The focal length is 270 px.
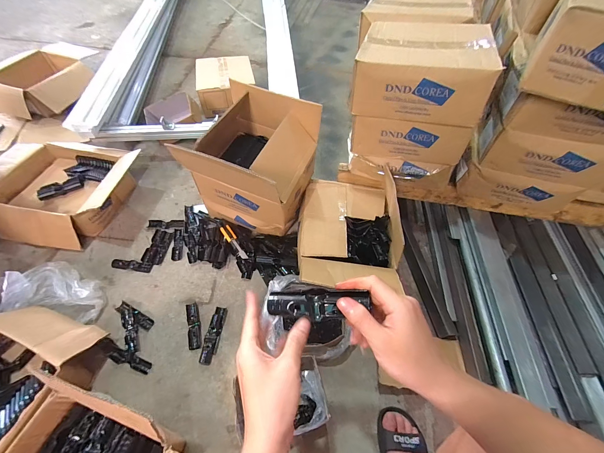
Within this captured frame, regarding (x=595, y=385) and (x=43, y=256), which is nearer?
(x=595, y=385)

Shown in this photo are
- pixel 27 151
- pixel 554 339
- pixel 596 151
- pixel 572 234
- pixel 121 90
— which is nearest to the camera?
pixel 596 151

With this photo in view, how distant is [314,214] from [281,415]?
2.171ft

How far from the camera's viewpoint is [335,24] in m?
2.009

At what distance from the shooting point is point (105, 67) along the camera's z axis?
48.74 inches

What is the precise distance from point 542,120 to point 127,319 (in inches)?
47.28

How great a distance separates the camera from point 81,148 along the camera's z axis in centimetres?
107.0

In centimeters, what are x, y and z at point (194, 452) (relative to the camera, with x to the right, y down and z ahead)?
(-25.5, 53.4, 64.2)

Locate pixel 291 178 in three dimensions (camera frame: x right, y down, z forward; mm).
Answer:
(-31, -141, 796)

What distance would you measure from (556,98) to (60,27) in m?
2.683

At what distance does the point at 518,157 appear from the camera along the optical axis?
2.413 ft

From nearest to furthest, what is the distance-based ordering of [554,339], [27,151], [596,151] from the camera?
[596,151]
[554,339]
[27,151]

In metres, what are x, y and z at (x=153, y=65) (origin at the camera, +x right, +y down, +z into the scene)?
(-0.833, -0.907, 1.524)

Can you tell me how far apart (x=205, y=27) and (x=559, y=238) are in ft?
7.731

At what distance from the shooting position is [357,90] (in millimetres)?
683

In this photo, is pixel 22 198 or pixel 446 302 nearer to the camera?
pixel 446 302

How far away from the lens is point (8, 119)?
4.180 feet

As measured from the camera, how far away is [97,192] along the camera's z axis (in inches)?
34.90

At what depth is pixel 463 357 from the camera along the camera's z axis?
759mm

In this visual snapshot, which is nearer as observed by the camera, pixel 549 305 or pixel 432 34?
pixel 432 34

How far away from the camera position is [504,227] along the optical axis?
922 millimetres

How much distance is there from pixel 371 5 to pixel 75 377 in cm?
133.4

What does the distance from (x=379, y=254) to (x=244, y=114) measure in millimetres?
627
